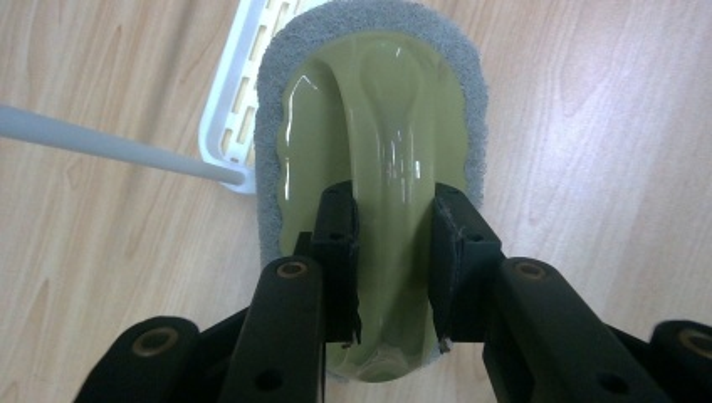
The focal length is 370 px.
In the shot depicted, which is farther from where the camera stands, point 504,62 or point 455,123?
point 504,62

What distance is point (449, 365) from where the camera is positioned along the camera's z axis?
197 millimetres

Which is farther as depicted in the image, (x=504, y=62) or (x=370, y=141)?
(x=504, y=62)

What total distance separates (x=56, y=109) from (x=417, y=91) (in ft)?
0.881

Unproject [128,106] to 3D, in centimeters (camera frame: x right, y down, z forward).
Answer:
(-14.9, -6.2, 23.7)

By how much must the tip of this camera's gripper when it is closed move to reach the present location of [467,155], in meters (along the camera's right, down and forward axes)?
(0.029, -0.018, 0.016)

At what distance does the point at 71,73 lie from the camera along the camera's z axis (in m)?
0.245

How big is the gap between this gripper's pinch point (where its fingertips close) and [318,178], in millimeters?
24

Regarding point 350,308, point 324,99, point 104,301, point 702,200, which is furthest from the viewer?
point 104,301

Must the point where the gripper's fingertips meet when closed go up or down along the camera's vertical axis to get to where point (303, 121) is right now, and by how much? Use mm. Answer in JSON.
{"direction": "up", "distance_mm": 26}

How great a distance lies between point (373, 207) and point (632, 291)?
0.168 metres

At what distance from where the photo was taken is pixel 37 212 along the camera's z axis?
247mm

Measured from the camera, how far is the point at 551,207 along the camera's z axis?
19.2cm

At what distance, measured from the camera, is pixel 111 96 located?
0.239m

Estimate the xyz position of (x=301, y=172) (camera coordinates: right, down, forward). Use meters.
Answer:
(-0.017, -0.009, 0.115)

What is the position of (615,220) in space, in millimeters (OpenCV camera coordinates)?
(133, 10, 186)

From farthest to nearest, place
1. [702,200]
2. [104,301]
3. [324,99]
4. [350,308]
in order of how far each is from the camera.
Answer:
[104,301]
[702,200]
[324,99]
[350,308]

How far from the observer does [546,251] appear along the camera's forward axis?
0.628ft

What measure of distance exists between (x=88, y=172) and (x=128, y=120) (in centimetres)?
4.5

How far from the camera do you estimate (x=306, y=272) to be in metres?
0.073

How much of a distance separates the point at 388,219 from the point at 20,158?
28.9cm

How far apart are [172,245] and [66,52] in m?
0.153

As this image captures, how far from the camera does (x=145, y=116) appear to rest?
234mm

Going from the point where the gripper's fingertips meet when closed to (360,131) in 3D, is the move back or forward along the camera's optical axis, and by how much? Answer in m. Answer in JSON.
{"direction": "back", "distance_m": 0.018}

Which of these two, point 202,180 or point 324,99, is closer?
point 324,99

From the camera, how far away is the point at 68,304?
0.242 m

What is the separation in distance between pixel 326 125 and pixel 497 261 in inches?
2.44
